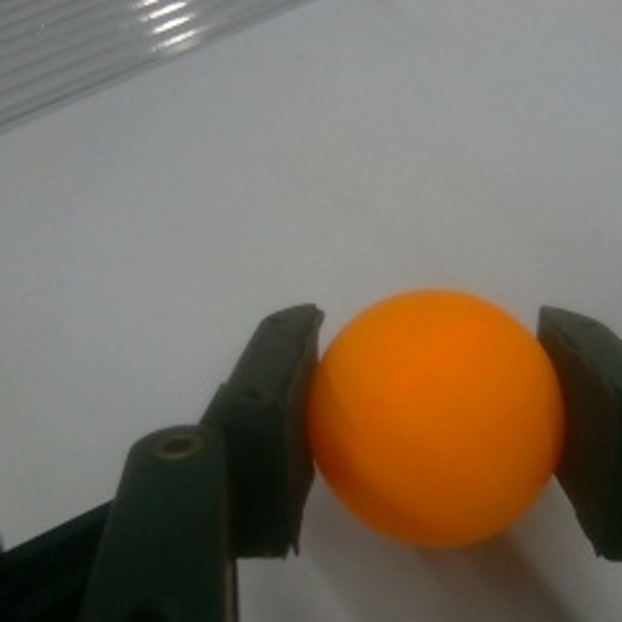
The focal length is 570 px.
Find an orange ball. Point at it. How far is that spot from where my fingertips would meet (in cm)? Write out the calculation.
Where the fingertips would meet: at (419, 343), depth ≈ 11.2 cm
Orange ball: at (434, 413), depth ≈ 6.9 cm
Ahead = object depth − fingertip depth = 6.9 − 11.2 = -4.3 cm
Right of the fingertips ≈ -0.2 cm
Down from the fingertips ≈ 0.6 cm
Straight-line distance = √(ahead² + right² + down²) = √((-4.3)² + (-0.2)² + 0.6²) = 4.3 cm
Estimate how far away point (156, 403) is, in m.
0.133
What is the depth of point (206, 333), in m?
0.143
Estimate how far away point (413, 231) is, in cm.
15.7
